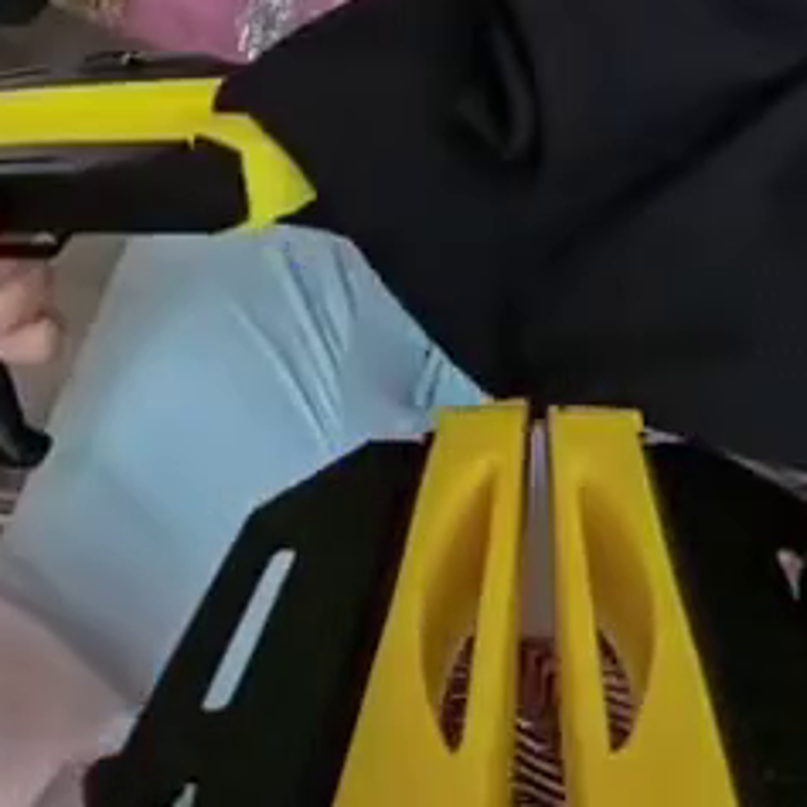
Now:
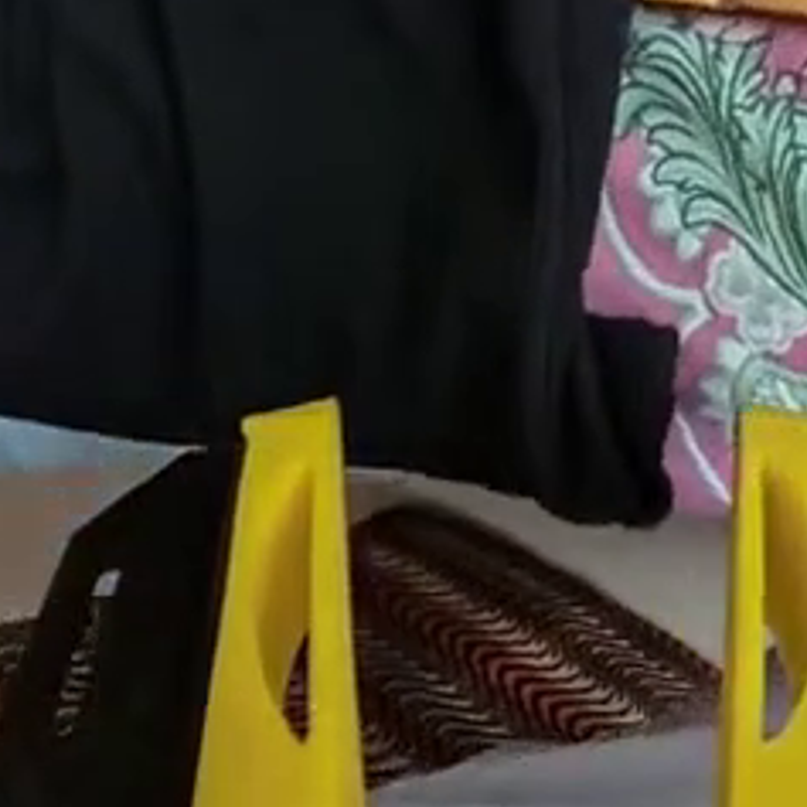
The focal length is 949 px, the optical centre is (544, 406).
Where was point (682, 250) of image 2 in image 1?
out of view
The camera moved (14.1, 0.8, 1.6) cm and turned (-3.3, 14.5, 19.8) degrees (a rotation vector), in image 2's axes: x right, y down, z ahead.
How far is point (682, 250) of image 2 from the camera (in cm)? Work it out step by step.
Match in image 1: out of view, so can't triangulate
Depth ≈ 15.8 cm
